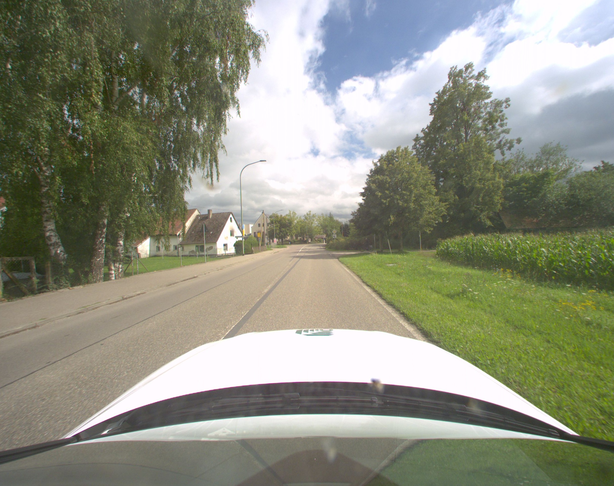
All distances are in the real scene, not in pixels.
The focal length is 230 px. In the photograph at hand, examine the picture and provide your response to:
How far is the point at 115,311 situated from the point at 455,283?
8915 mm

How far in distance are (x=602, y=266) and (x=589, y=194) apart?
27.1m

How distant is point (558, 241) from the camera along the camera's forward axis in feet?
31.3

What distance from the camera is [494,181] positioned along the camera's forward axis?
23.9 m

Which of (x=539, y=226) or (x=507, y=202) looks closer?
(x=539, y=226)

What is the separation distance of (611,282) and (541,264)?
2.05 m

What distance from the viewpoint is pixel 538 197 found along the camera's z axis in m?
26.8

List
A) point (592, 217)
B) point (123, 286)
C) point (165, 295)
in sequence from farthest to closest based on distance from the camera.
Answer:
point (592, 217) → point (123, 286) → point (165, 295)

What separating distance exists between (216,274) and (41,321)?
22.6 feet

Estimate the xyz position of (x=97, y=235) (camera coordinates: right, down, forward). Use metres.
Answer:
(-9.43, -0.28, 10.11)

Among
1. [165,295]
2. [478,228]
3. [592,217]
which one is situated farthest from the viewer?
[478,228]

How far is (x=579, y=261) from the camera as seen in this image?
7.45m

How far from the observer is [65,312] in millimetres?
5162

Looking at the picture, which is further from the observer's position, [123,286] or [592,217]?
[592,217]

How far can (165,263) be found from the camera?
22930mm

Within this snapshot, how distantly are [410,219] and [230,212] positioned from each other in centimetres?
3039

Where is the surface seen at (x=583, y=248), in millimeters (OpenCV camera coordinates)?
(9704, 226, 8190)

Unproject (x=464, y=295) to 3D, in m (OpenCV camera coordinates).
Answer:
(3.81, 1.32, 5.74)

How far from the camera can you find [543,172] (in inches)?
1082

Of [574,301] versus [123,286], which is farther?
[123,286]

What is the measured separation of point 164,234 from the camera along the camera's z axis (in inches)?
549

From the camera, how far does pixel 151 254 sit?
128ft

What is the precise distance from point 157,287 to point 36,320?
354cm
